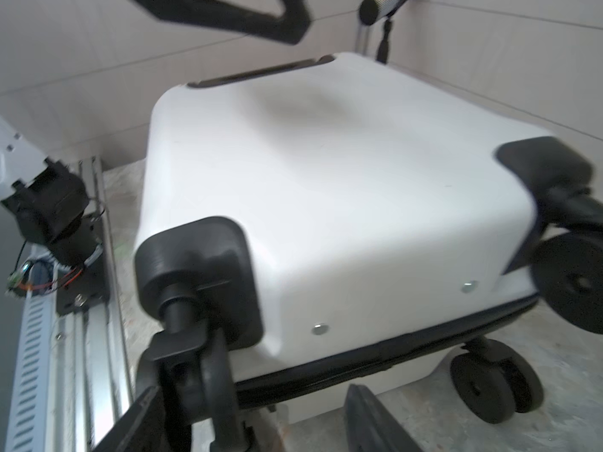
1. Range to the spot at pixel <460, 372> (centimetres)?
Approximately 30.9 centimetres.
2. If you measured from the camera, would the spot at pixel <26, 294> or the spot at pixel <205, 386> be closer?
The spot at pixel <205, 386>.
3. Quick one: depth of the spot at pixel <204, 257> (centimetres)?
Approximately 13.4 centimetres.
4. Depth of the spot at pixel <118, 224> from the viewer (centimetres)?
Approximately 47.5 centimetres.
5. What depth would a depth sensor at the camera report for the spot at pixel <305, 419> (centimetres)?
Approximately 29.1 centimetres.
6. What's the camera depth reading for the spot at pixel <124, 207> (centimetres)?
Approximately 50.5 centimetres.
